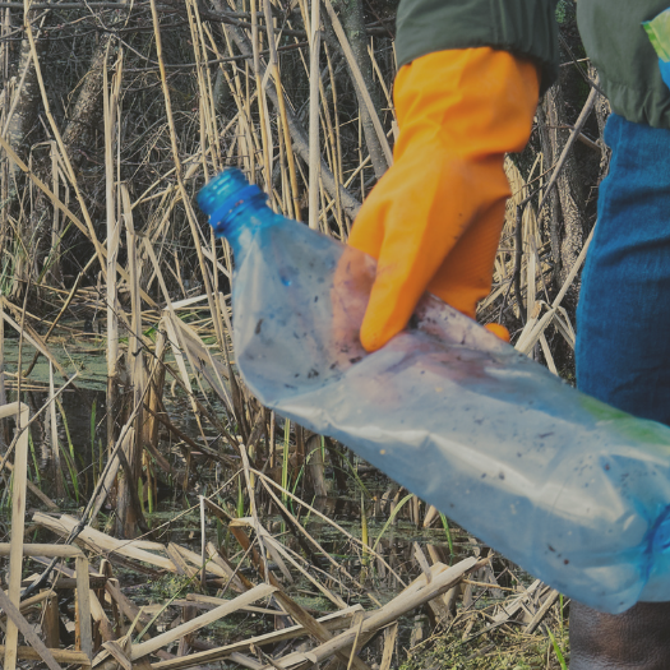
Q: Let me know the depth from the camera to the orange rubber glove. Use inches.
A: That's 37 inches.
